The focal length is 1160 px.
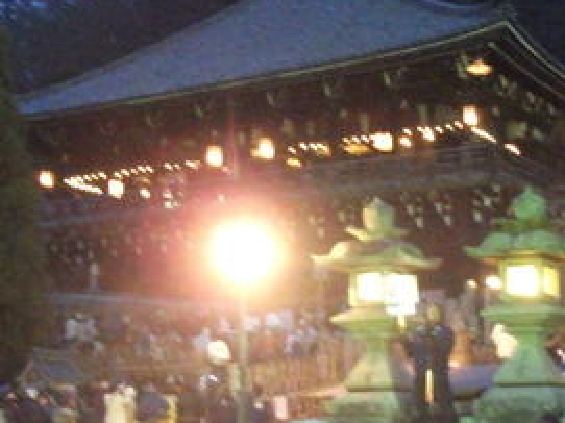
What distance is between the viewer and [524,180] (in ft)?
80.2

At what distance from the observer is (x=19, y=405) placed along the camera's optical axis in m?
13.0

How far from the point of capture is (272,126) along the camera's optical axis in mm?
27751

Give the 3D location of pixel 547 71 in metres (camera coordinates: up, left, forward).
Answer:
(2.99, -5.67, 24.82)

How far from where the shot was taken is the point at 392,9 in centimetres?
2970

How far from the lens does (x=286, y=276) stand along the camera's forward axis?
26811 millimetres

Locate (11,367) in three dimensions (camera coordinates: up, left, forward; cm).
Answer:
(-310, 536, 2321)

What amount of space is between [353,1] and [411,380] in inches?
835

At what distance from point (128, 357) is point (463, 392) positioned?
11140mm

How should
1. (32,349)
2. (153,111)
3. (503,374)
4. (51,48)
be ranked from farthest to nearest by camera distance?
1. (51,48)
2. (153,111)
3. (32,349)
4. (503,374)

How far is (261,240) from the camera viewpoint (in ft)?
43.9

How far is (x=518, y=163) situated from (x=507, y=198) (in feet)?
2.59

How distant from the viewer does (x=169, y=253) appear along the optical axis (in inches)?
1180

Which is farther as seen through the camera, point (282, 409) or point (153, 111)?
point (153, 111)

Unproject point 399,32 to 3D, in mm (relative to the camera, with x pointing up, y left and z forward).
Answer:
(4143, -2709, 27034)

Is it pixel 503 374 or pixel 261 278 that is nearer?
pixel 503 374

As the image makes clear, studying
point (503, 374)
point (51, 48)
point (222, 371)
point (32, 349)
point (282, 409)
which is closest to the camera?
point (503, 374)

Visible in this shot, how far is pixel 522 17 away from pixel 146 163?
21.7 m

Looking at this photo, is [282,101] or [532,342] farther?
[282,101]

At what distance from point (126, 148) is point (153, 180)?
1123 millimetres

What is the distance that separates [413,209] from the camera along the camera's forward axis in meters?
25.9

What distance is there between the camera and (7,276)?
23.8 metres

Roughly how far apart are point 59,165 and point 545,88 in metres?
12.9
